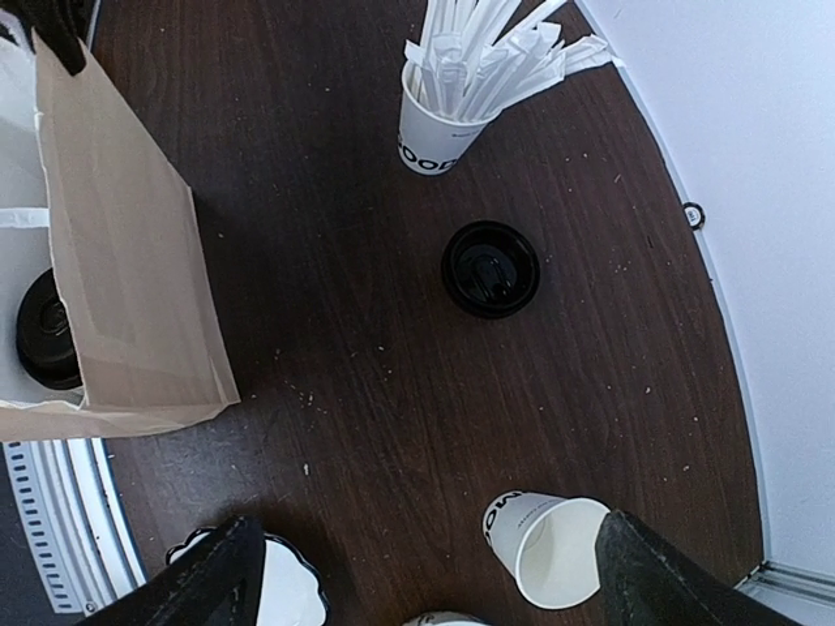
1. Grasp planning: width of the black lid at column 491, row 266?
9.0 centimeters.
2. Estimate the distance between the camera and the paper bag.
18.6 centimeters.
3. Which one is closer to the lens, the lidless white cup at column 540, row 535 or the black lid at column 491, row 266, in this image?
The lidless white cup.
